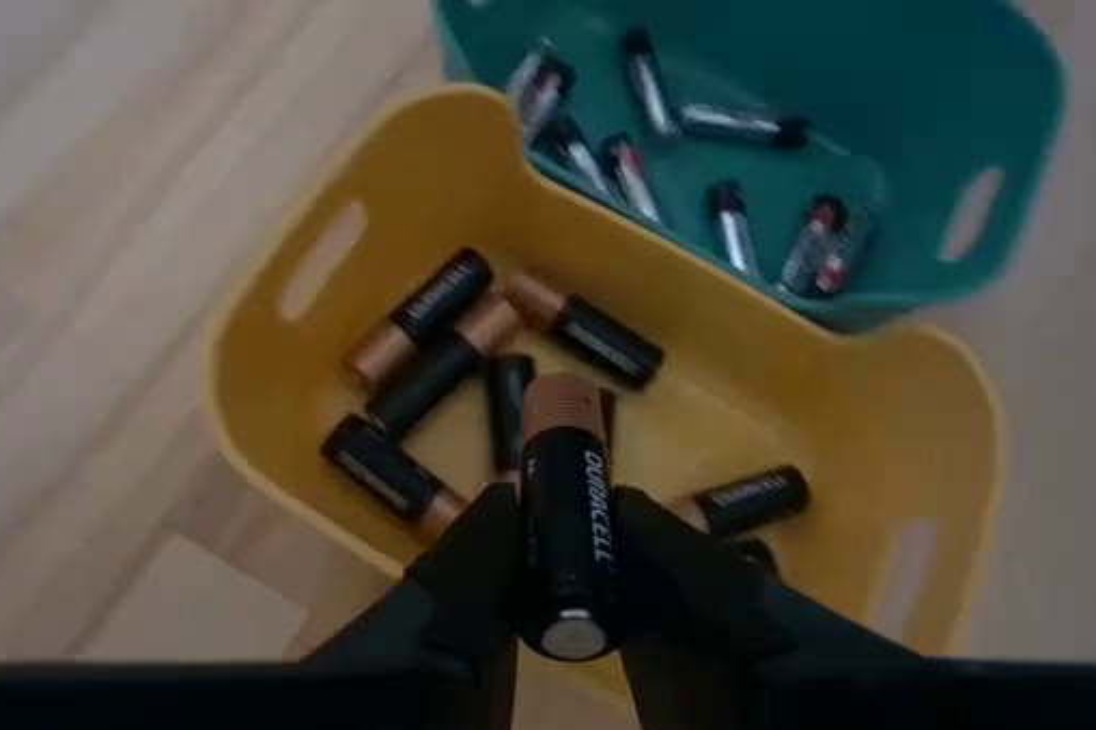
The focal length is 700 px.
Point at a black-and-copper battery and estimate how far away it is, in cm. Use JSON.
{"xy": [569, 485], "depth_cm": 9.7}
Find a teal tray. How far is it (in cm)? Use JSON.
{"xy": [974, 97], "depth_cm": 20.0}
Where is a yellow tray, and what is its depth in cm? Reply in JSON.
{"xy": [291, 304], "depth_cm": 15.8}
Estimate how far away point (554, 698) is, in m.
0.176
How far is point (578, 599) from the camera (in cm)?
8.1
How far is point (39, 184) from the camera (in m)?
0.204
